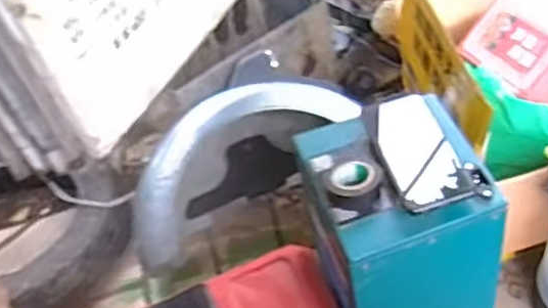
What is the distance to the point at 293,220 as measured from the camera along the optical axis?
107.6 cm

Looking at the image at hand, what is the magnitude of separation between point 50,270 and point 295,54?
497 millimetres

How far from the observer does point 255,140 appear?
1.078 metres

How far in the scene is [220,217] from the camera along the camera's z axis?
1070 millimetres

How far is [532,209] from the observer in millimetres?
805

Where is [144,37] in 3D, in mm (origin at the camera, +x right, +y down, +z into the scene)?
(-133, -127, 778)

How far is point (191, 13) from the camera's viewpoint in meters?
0.848

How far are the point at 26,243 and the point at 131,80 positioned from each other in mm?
493

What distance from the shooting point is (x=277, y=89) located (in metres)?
1.043

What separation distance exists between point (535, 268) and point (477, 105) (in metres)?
0.291

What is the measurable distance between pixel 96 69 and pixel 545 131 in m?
0.523

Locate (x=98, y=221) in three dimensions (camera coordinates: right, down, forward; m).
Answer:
(-0.239, 0.097, 1.032)

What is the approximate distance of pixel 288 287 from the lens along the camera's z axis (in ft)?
2.557

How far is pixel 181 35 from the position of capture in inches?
33.12

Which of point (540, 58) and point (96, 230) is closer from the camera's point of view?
point (540, 58)

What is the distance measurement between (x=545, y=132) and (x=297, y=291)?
0.367 m

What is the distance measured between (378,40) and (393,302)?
0.702 meters

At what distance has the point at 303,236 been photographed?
104.3cm

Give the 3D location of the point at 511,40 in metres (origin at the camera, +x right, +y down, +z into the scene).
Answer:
(0.321, -0.156, 0.858)
